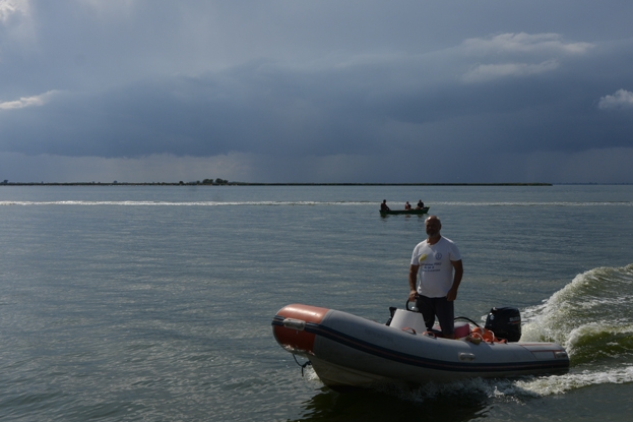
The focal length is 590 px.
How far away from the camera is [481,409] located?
25.1 ft

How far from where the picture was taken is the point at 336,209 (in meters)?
64.2

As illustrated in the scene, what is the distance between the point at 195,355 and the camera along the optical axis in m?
10.4

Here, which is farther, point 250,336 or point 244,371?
point 250,336

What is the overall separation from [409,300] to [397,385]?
1.45 metres

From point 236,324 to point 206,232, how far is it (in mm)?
24291

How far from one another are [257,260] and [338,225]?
19.4 meters

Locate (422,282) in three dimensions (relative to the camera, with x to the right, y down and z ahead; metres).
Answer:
(1.60, 1.08, 8.78)

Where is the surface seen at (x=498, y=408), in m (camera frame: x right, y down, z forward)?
(2.42, 2.63, 7.65)

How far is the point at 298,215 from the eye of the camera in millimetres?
53926

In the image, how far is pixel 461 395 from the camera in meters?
8.15

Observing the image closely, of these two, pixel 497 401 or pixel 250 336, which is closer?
pixel 497 401

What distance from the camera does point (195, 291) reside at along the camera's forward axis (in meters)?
16.5

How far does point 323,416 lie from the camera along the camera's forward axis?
25.0 ft

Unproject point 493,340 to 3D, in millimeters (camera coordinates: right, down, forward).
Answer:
(2756, 2017, 8949)

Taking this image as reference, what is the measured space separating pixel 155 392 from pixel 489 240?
2316 cm

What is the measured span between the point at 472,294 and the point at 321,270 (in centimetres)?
596

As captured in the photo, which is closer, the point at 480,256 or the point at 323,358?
the point at 323,358

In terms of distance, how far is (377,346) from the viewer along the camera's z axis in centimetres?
768

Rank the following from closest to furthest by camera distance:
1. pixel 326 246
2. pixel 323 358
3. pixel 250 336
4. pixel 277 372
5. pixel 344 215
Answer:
pixel 323 358
pixel 277 372
pixel 250 336
pixel 326 246
pixel 344 215

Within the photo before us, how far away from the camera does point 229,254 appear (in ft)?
81.5

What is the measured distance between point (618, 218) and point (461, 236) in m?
21.2

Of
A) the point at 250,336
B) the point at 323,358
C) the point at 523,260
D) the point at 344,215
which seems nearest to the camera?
the point at 323,358
